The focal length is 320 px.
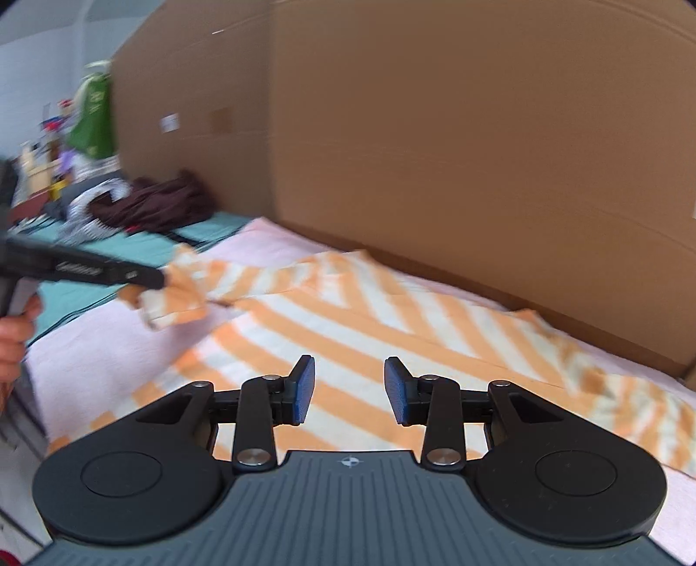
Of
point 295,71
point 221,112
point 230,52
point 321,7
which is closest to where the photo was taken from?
point 321,7

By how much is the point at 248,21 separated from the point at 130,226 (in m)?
0.490

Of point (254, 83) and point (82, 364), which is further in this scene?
point (254, 83)

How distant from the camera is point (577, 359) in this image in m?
0.278

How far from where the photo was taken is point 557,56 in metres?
0.189

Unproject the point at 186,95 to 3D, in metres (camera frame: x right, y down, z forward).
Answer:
(-0.359, -0.406, 0.560)

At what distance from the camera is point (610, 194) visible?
0.712 ft

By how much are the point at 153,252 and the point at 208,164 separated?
23.9 cm

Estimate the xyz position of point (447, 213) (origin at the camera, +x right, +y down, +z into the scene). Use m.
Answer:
(0.109, -0.073, 0.339)

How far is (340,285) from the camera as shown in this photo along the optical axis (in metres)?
0.387

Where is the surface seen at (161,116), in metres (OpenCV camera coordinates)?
(-0.488, -0.423, 0.654)

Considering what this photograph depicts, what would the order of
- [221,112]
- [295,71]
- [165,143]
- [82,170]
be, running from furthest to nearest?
[82,170] → [165,143] → [221,112] → [295,71]

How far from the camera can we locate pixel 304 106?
1.252 ft

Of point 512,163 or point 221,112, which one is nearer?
point 512,163

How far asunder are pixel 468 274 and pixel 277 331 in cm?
22.6

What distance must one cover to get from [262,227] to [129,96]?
0.769 metres

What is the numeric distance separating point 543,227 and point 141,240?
663 mm

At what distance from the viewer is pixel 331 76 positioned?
336 millimetres

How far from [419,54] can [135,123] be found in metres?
0.926

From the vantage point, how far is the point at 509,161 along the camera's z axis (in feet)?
0.884

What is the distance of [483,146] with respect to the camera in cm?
27.8

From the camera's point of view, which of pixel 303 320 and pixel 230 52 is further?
pixel 230 52

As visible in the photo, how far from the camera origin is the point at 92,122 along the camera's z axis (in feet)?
2.743
